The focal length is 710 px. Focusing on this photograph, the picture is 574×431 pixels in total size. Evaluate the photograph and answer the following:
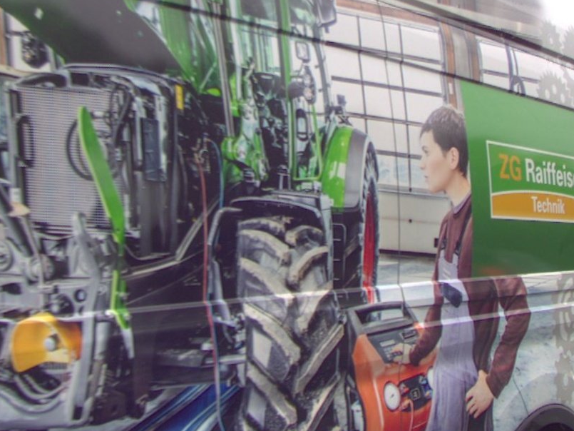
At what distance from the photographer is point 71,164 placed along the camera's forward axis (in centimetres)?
146

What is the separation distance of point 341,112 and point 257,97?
0.28 meters

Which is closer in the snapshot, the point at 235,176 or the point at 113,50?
the point at 113,50

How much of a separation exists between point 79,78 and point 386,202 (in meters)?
1.17

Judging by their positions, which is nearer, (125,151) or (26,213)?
(26,213)

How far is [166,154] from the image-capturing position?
5.22 ft

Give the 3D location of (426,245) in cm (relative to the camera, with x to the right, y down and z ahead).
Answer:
(47, 10, 245)

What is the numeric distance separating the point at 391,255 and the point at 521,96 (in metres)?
1.06

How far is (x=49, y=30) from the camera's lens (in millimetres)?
1645

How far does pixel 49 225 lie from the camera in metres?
1.48

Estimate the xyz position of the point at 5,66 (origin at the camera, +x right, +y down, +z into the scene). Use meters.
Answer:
(-0.56, -0.28, 1.39)

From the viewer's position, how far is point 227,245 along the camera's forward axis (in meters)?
1.88

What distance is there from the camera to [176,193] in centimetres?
160

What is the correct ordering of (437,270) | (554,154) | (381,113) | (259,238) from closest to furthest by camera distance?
1. (259,238)
2. (381,113)
3. (437,270)
4. (554,154)

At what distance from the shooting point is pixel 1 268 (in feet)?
4.25

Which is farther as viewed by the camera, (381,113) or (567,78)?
(567,78)

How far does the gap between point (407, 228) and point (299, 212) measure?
0.61 metres

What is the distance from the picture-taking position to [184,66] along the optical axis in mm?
1631

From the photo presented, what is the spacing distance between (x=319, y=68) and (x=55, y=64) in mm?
821

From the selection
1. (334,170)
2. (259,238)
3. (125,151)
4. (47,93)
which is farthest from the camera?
(334,170)

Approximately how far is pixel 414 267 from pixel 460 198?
0.38m

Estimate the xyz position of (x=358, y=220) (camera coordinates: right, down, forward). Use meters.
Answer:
(0.21, 0.01, 2.12)

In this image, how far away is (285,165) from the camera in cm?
183
